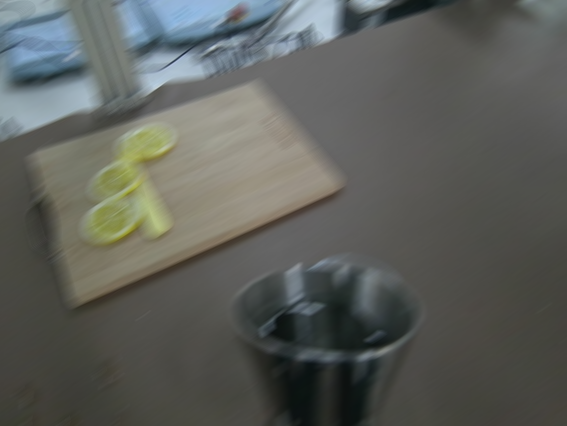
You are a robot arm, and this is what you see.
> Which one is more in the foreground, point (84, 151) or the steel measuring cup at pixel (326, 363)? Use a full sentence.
Comparing point (84, 151) with the steel measuring cup at pixel (326, 363), the nearer to the camera is the steel measuring cup at pixel (326, 363).
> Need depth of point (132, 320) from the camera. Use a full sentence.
The z-distance from the camera to point (132, 320) is 417 mm.
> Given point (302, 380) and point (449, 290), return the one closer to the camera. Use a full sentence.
Of point (302, 380) and point (449, 290), the camera is closer to point (302, 380).
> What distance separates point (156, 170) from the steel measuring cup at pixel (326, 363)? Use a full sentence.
The distance from point (156, 170) to the steel measuring cup at pixel (326, 363) is 393 mm.
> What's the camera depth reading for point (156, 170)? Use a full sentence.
From the viewpoint of this photo, point (156, 170) is 519 mm away.
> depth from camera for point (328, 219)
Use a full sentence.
Point (328, 219) is at a depth of 497 mm.
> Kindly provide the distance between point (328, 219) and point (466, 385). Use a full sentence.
Measured in 3D, the distance from point (328, 219) to point (466, 385) is 224 mm.
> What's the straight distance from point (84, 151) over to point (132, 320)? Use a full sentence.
The estimated distance from point (132, 320) to point (84, 151) is 249 mm.
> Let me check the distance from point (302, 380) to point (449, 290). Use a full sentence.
Taking depth into account, point (302, 380) and point (449, 290) are 295 mm apart.
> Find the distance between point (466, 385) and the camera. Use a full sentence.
The estimated depth of point (466, 385) from the camera is 383 mm.
